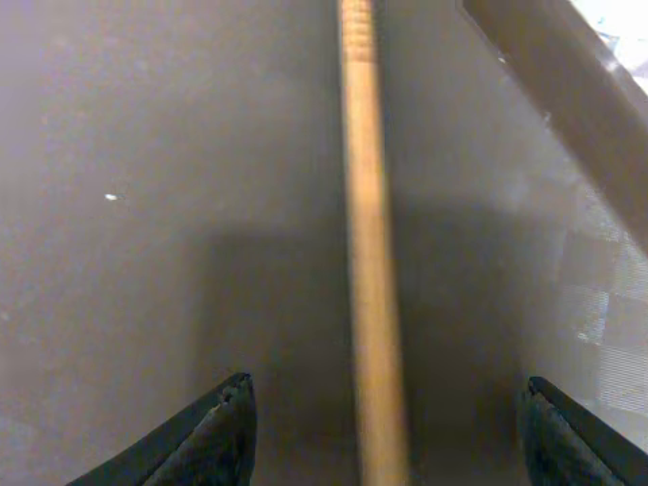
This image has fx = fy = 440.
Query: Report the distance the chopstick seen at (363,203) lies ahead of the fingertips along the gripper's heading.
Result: 0.032 metres
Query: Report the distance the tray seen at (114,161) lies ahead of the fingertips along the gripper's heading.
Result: 0.045 metres
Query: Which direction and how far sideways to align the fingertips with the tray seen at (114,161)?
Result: Left: 0.074 metres
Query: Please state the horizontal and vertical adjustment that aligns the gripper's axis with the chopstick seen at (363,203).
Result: Left: 0.005 metres, up: 0.033 metres
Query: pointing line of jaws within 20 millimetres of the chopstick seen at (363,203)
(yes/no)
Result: No
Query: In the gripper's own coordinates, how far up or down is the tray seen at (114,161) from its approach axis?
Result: Up: 0.040 metres
